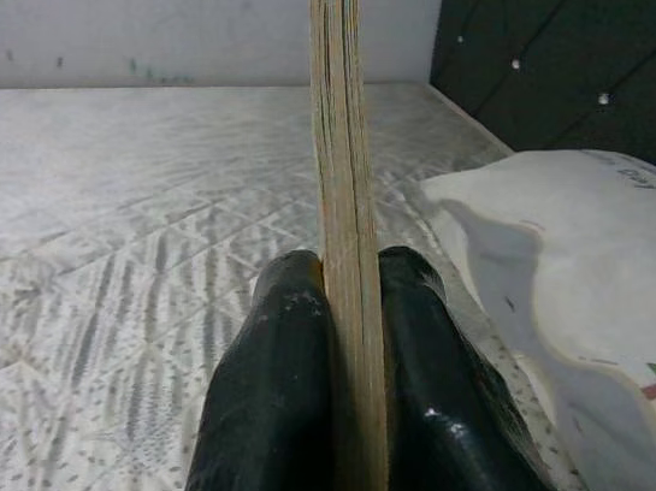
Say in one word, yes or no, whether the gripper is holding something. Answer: Yes
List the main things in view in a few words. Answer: Book, mattress, pillow, dark tufted panel, pale wall, black gripper fingers
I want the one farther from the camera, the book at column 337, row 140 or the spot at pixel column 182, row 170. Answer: The spot at pixel column 182, row 170
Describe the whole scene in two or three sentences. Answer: Two black gripper fingers hold a thick stack of yellowed pages, seemingly a book seen edge-on, above a pale patterned mattress. A white pillow lies on the right, below a dark tufted panel with shiny studs. A pale wall with a few marks runs along the back.
